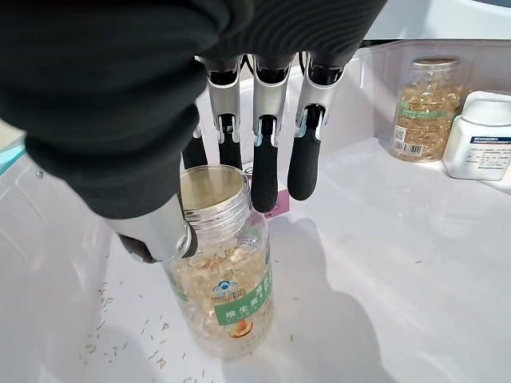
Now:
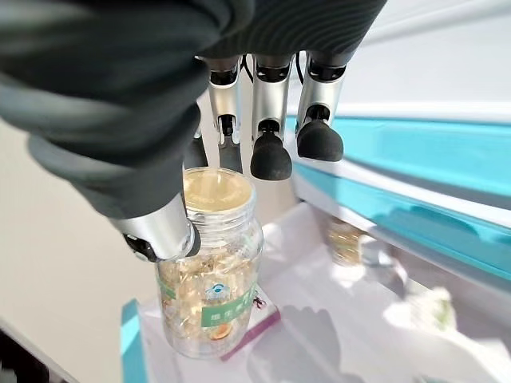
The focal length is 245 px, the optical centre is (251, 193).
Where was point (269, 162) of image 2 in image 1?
moved
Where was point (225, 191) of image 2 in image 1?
moved
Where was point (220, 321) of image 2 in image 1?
moved
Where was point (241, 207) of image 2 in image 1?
moved
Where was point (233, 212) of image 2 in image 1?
moved
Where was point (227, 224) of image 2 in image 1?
moved
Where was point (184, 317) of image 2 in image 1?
moved
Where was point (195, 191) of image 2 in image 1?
moved
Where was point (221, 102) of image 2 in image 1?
moved
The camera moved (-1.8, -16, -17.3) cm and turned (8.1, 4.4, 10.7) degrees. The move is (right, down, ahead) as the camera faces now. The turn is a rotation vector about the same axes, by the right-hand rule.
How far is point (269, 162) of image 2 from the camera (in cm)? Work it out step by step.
Same point in image 1: it moved, so can't triangulate
Estimated depth ≈ 10.7 cm
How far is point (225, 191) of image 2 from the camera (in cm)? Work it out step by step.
Same point in image 1: it moved, so can't triangulate
Estimated depth ≈ 10.5 cm
